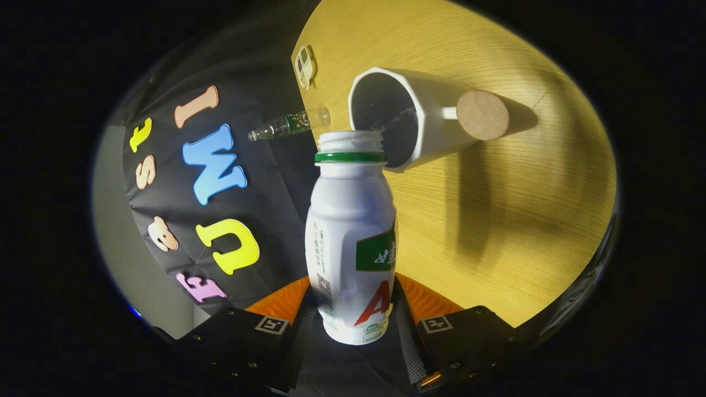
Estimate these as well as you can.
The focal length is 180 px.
Prompt: Which of the two, the bottle seen at (351, 242) or the spot at (474, 264), is further from the camera?
Response: the spot at (474, 264)

Prompt: Need depth of the cup seen at (427, 124) from the camera. Round it. Don't use digits.
Response: eight centimetres

Prompt: checking depth order, the spot at (340, 151) or the spot at (490, 280) nearer the camera?
Response: the spot at (340, 151)

Prompt: what is the distance from camera to the spot at (337, 76) minus the distance to the spot at (484, 268)
Round it. Don't use digits.
Response: twelve centimetres

Prompt: Can you tell how far the spot at (325, 150) is from the camera? Round it. Don't use digits.
Response: nine centimetres

Prompt: What's the depth of the spot at (434, 273) in this frame? Round it. Don't use digits.
Response: twenty-eight centimetres

Prompt: What distance separates the cup seen at (427, 124) from the bottle seen at (351, 242)? Round it. Don't use digits.
Response: eight centimetres

